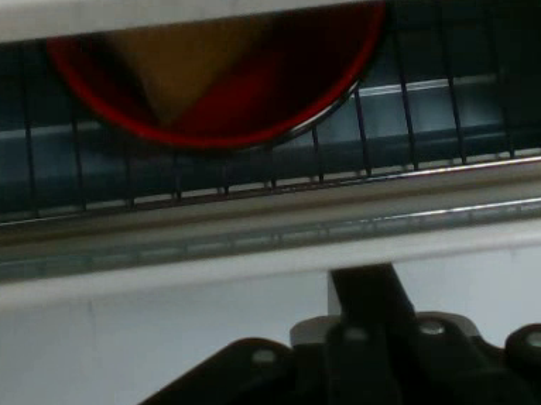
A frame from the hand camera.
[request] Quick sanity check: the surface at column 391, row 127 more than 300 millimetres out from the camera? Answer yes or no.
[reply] yes
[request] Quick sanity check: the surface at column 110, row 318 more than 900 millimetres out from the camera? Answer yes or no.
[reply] no
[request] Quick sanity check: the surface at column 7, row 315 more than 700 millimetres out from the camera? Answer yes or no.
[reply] no
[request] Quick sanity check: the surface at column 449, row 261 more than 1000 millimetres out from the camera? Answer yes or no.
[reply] no
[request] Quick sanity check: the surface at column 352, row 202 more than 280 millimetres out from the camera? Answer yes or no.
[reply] yes
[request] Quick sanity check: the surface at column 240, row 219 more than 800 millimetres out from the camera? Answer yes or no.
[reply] no
